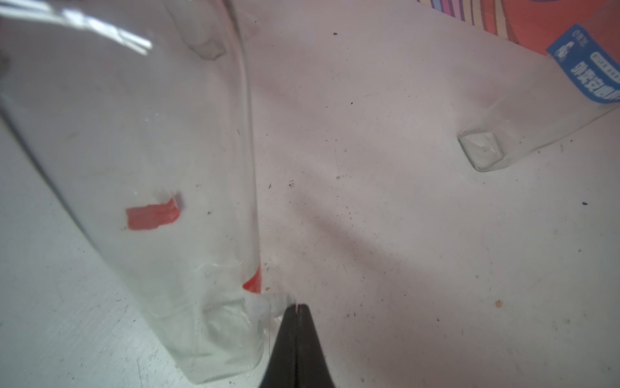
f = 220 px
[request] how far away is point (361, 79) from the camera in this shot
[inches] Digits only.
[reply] 11.9
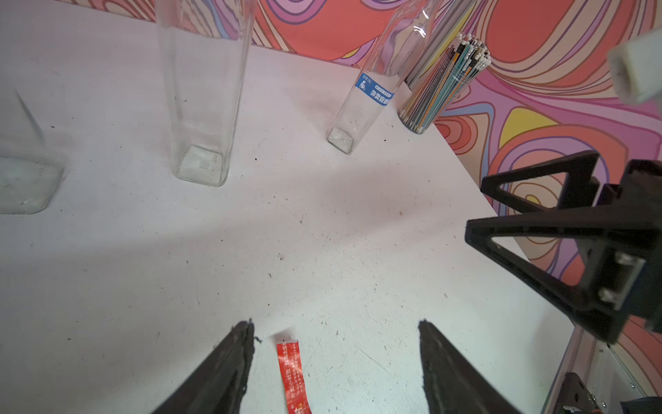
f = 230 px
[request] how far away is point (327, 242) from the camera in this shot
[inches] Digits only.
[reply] 11.9
